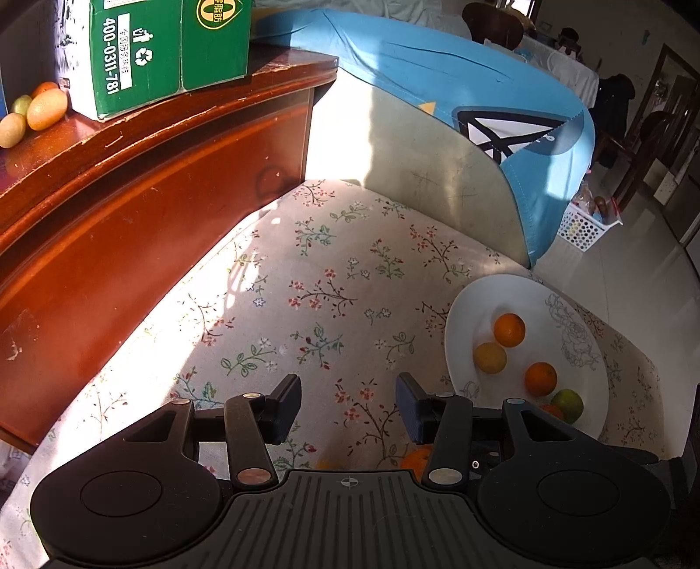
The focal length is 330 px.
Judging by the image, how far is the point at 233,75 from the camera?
178mm

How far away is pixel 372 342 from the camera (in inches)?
10.79

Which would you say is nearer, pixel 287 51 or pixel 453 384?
pixel 453 384

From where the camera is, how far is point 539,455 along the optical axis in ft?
0.20

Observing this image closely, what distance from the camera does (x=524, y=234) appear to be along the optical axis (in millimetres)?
329

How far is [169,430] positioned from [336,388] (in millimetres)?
177

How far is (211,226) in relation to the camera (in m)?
0.29

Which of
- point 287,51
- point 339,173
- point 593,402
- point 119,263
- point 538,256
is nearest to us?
point 119,263

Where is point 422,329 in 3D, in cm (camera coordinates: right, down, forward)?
(6.4, 2.4, 28.7)

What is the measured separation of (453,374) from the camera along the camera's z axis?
0.25 m

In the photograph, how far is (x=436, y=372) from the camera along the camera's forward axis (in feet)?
0.87

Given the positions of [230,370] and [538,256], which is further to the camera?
[538,256]

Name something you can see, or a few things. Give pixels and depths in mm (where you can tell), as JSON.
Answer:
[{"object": "white perforated basket", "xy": [583, 227], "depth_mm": 993}, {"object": "blue-covered cushion", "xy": [459, 87], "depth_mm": 264}, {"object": "green carton", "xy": [158, 52], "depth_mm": 121}, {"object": "orange", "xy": [415, 462]}, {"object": "plate", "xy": [464, 333], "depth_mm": 278}, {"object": "red-brown wooden cabinet", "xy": [131, 209], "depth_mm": 189}]

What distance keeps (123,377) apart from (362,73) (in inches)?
14.92

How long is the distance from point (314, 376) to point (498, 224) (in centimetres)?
26.5

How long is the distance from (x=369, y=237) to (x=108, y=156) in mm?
266

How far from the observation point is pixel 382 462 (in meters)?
0.21

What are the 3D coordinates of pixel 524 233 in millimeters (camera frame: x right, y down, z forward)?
(197, -78, 329)
